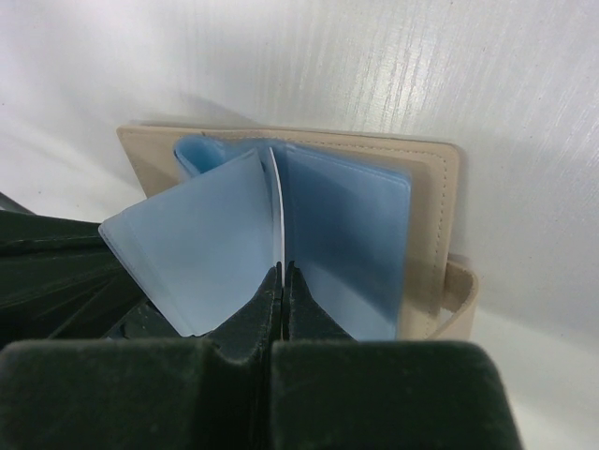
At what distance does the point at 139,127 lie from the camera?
0.585 ft

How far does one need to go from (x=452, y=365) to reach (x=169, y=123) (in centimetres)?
16.8

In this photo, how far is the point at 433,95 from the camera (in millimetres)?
105

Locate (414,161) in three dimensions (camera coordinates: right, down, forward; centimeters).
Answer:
(3.6, -2.1, 11.7)

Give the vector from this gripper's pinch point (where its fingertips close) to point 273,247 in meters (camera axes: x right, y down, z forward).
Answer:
(-0.006, -0.010, 0.014)

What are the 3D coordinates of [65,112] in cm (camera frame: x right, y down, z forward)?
(-13.9, -6.7, 21.3)

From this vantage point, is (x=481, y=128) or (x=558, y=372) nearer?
(x=481, y=128)

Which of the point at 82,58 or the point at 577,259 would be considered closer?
the point at 577,259

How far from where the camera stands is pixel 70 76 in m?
0.191

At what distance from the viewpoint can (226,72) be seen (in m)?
0.139

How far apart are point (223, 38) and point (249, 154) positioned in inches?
1.65

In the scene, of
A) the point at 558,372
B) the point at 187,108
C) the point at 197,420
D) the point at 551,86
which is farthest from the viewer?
the point at 187,108

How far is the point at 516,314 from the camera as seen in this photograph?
13.0 cm

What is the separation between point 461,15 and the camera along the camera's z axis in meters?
0.092

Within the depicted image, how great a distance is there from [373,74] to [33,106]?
22.7 cm

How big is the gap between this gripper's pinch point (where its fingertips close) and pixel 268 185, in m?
0.038

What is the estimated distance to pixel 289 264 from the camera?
0.149 m

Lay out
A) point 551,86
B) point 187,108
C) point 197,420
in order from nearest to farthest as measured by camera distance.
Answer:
point 197,420 → point 551,86 → point 187,108

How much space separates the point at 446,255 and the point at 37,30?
0.223 m

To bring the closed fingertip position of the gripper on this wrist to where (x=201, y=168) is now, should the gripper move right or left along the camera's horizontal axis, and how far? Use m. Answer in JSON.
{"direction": "left", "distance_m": 0.035}

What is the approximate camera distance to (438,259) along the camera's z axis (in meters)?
0.131

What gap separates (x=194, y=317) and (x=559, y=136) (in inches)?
5.67

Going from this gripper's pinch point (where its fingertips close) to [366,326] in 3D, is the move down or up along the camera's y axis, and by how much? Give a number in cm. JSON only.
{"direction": "down", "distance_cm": 2.5}

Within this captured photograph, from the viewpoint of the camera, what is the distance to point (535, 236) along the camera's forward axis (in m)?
0.112

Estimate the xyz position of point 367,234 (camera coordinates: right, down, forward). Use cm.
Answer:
(2.4, 0.3, 13.6)

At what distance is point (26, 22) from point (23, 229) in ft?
0.428

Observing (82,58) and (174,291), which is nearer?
(174,291)
